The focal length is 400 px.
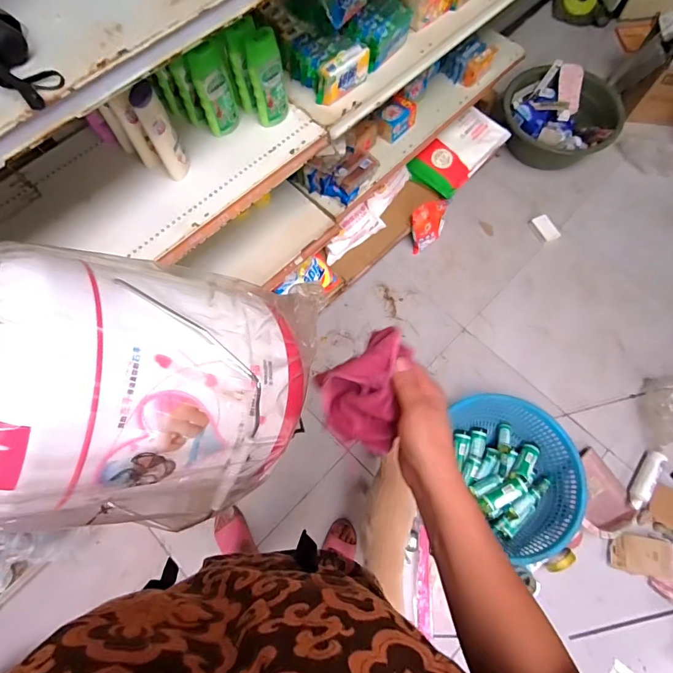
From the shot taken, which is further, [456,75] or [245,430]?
[456,75]

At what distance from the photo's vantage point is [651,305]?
4.543 feet

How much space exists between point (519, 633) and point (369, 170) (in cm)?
100.2

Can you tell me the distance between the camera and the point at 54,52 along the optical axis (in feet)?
1.58

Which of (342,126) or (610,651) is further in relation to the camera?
(610,651)

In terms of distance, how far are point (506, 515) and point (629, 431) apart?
49.6 cm

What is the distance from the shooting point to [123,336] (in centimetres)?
22.5

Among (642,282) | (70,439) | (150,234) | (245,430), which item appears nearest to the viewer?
(70,439)

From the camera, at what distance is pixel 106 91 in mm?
488

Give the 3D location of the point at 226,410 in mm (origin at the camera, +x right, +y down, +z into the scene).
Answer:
(-72, 49, 265)

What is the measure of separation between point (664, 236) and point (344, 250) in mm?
1096

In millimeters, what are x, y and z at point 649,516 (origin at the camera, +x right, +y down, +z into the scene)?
(922, 529, 1192)

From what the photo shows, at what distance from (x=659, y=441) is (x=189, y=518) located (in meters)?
1.43

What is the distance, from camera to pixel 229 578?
327 millimetres

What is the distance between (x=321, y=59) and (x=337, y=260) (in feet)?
2.14

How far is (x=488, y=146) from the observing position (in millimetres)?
1433

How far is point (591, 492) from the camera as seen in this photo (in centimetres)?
125.7

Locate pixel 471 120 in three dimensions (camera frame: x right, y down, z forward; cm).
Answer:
(48.4, -77.2, 144.6)

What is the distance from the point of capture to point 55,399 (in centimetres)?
20.1

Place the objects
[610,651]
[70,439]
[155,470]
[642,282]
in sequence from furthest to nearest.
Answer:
[642,282], [610,651], [155,470], [70,439]

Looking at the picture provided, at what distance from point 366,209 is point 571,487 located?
105.1 centimetres

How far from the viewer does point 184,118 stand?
0.83 metres

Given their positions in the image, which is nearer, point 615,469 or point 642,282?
point 615,469
